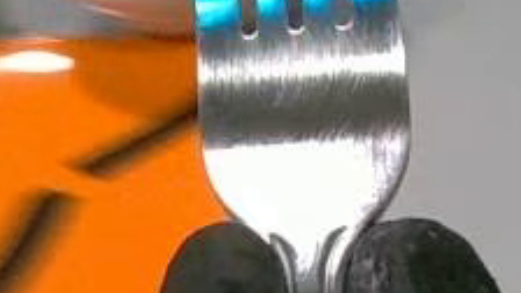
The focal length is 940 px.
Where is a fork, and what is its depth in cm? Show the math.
Position in the image: (301, 70)
Edge pixels: (199, 93), (406, 79)
Apparent size = √((406 − 199)² + (93 − 79)²) = 207 px
Physical size ≈ 2.5 cm
Distance from the camera = focal length × physical size ÷ apparent size = 940 × 2.5 ÷ 207 = 11.4 cm
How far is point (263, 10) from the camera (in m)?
0.118
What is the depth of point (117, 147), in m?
0.386
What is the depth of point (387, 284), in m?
0.084
